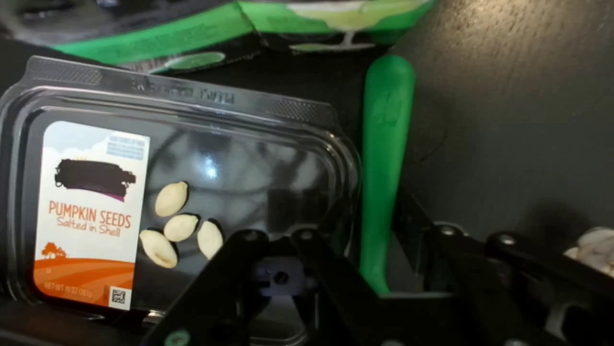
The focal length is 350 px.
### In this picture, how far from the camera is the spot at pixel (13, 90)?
174 millimeters

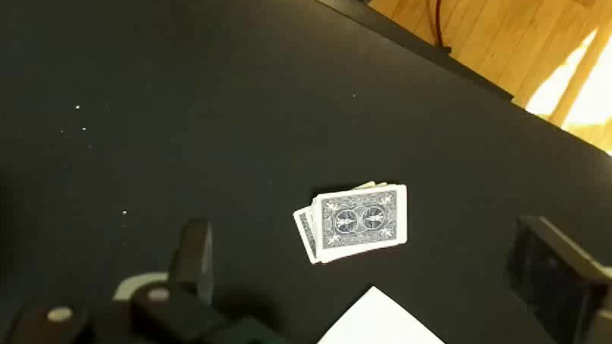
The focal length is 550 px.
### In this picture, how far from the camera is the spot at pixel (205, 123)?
505 millimeters

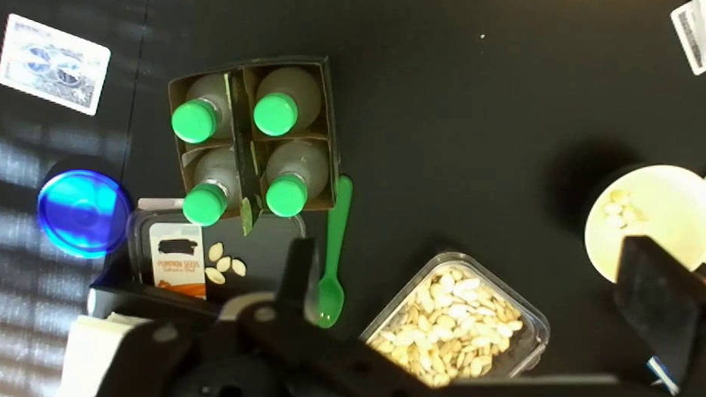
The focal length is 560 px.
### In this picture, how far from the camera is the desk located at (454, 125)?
516 millimeters

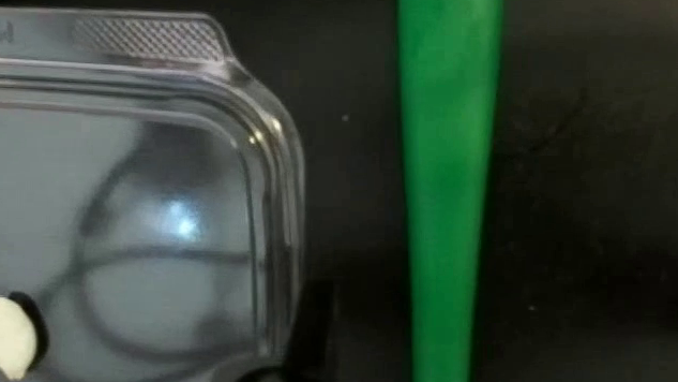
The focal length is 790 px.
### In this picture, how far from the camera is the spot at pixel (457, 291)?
172 millimeters

